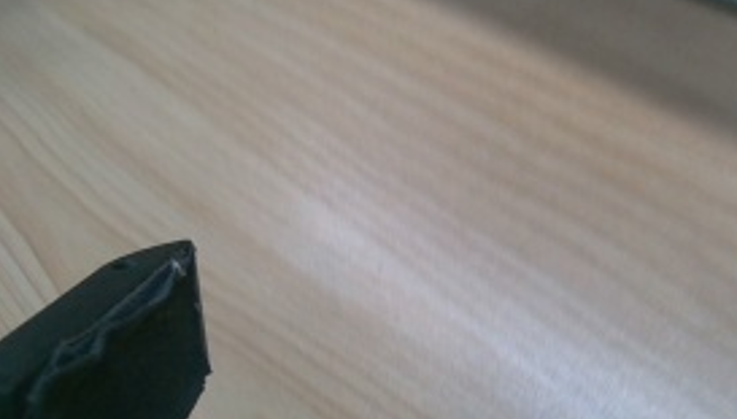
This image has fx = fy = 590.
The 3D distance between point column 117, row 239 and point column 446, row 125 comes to 10.6 cm.
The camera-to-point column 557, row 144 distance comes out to 17.4 cm.
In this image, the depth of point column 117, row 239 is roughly 18.6 cm.
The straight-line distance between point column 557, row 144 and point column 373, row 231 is 6.2 cm.
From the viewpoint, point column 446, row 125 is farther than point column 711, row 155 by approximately 2.7 cm.
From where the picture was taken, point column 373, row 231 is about 16.9 cm away.
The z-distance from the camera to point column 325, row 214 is 17.6 cm.
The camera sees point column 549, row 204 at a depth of 16.2 cm.
